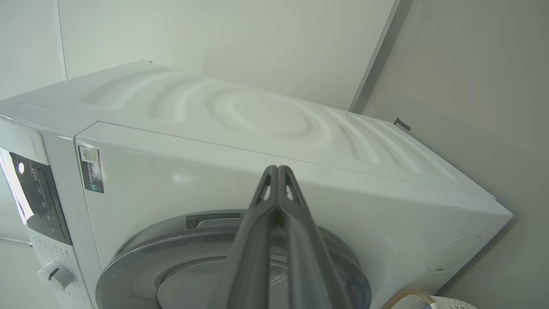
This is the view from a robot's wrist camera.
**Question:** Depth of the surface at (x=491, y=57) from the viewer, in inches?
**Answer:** around 19.1 in

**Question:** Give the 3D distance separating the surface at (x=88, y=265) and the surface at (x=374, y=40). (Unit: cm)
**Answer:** around 103.4 cm

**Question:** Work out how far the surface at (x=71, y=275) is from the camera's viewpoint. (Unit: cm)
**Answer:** around 34.1 cm

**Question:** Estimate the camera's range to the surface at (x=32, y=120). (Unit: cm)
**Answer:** around 23.0 cm

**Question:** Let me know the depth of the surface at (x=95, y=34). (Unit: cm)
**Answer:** around 75.9 cm

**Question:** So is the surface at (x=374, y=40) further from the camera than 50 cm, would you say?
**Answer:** yes

